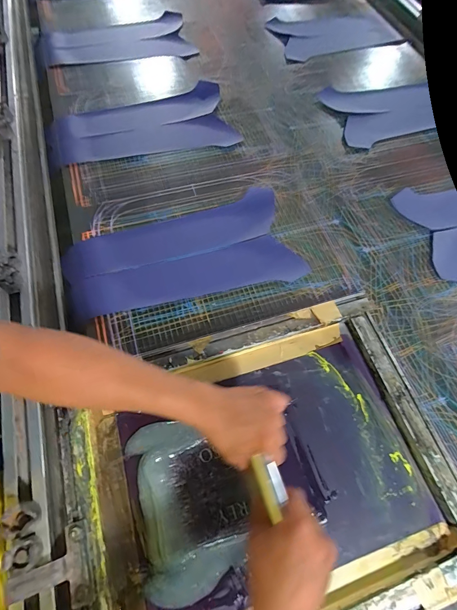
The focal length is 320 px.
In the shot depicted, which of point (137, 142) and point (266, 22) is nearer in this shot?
point (137, 142)

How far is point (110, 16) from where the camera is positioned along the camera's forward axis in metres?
1.141

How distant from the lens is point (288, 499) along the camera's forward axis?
1.201ft

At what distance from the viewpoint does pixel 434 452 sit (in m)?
0.477

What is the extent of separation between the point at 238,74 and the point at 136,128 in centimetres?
34.7

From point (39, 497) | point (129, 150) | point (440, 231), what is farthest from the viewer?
point (129, 150)

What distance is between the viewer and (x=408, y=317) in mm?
601

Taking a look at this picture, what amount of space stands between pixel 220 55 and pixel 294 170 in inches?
19.02

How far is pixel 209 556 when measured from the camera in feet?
1.386

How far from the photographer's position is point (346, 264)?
646 millimetres

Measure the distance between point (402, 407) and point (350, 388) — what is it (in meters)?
0.079

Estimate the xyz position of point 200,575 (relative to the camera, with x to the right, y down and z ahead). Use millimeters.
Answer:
(-36, 346, 413)

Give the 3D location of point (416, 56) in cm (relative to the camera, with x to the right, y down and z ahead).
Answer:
(60.0, -79.3, 102.0)

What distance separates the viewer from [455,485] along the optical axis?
0.458 meters

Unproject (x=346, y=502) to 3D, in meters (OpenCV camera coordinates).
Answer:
(0.169, 0.284, 0.463)

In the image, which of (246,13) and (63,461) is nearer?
(63,461)

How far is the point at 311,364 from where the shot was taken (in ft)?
1.802

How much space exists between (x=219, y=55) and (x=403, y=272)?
0.819 m

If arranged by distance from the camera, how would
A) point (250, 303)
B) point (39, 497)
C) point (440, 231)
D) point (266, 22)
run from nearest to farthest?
point (39, 497) → point (250, 303) → point (440, 231) → point (266, 22)

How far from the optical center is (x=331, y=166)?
2.533 feet

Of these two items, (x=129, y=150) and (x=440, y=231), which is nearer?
(x=440, y=231)

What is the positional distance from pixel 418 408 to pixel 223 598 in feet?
1.250

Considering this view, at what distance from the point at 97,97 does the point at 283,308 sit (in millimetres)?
773
